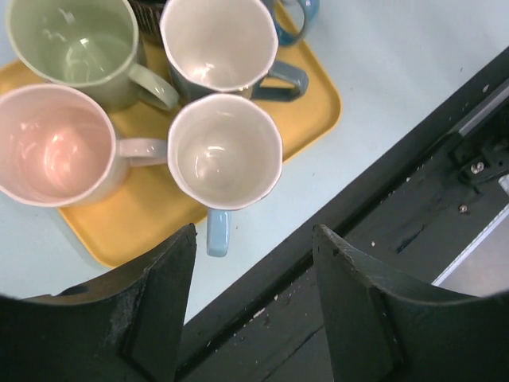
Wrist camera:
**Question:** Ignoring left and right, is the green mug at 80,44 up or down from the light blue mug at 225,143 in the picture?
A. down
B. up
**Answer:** B

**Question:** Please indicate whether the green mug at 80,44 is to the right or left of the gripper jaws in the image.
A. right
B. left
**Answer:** B

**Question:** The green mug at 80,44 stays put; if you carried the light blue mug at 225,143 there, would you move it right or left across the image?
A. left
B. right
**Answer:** A

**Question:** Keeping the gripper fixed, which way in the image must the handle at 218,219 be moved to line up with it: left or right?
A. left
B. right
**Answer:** B

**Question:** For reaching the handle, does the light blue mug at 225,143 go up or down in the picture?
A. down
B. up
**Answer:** A

